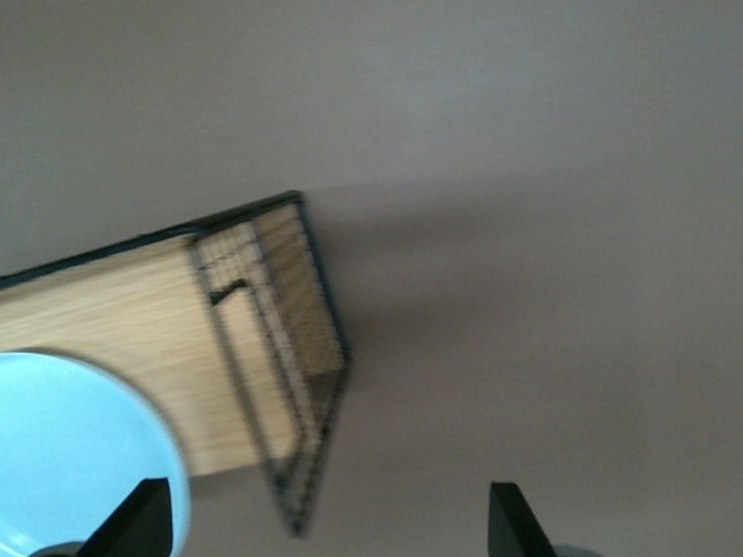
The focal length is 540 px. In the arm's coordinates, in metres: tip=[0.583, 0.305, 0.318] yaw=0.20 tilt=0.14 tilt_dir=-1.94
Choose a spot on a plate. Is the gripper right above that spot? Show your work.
Plate: at (37, 442)
Going straight down, the gripper lands at: (383, 280)
Error right in the image ~ -0.225 m
Error up in the image ~ -0.078 m
Image right, in the arm's axes = (cos(yaw), sin(yaw)) = (cos(0.20), sin(0.20)) = (0.980, 0.199)
Image up, in the arm's axes = (-sin(yaw), cos(yaw)) = (-0.199, 0.980)
Move = error right * image right + error up * image up = -0.225 * (0.980, 0.199) + (-0.078) * (-0.199, 0.980) = (-0.205, -0.121) m
New position = tip + move = (0.583, 0.305) + (-0.205, -0.121) = (0.378, 0.184) m
Distance to move = sqrt((-0.205)**2 + (-0.121)**2) = 0.238 m
Lined up (within 0.02 m)? 0.238 >= 0.02, so no
